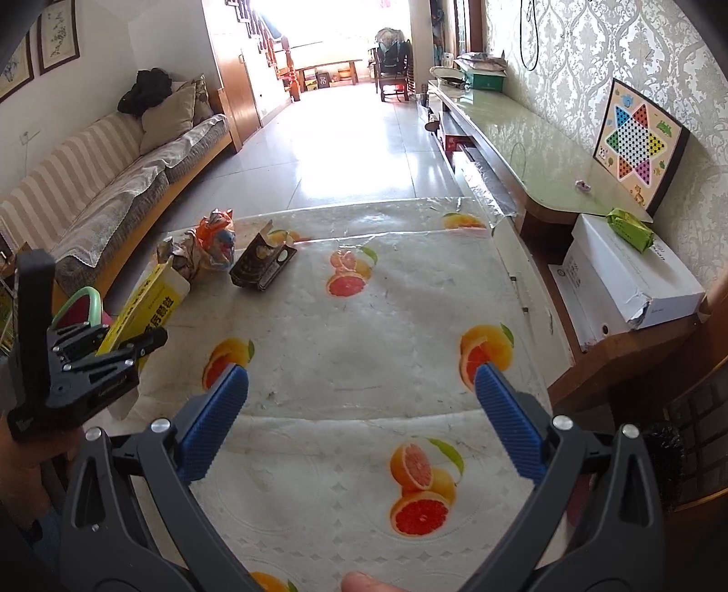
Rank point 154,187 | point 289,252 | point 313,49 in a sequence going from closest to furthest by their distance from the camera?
point 289,252
point 154,187
point 313,49

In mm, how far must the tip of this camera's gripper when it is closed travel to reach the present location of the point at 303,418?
116

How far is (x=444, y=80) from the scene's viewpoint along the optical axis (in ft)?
4.080

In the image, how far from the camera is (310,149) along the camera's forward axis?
1733mm

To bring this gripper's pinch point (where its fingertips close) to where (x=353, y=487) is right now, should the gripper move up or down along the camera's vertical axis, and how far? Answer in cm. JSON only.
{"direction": "down", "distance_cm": 11.1}

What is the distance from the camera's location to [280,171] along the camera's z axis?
1.536m

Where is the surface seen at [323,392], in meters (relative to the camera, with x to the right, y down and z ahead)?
(-0.032, 0.089, 0.221)

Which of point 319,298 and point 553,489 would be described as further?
point 319,298

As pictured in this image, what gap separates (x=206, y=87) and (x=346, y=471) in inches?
96.67

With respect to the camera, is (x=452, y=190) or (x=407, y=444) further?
(x=452, y=190)

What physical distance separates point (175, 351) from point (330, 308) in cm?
18.8

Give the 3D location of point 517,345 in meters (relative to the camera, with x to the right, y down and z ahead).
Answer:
(0.140, 0.054, 0.222)

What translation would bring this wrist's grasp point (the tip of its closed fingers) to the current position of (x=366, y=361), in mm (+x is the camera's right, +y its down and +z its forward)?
(2, 29, 106)

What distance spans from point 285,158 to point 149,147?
3.419 ft

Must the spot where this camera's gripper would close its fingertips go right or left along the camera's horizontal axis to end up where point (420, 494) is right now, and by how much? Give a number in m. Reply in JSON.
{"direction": "right", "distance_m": 0.041}

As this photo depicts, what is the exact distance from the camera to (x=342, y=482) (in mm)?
169

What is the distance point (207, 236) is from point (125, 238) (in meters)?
1.094

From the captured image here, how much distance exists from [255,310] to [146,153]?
2.024m

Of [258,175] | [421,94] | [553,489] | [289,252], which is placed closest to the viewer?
[553,489]

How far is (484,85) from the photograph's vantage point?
115.2 centimetres

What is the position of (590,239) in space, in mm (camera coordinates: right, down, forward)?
(415, -83, 379)

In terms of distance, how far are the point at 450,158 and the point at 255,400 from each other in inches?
50.71

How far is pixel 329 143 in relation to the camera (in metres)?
1.759

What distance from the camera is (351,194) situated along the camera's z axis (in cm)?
124.8

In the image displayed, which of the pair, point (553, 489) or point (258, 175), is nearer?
point (553, 489)

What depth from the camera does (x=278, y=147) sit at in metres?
1.851

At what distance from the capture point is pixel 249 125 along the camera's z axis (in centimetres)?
213.3
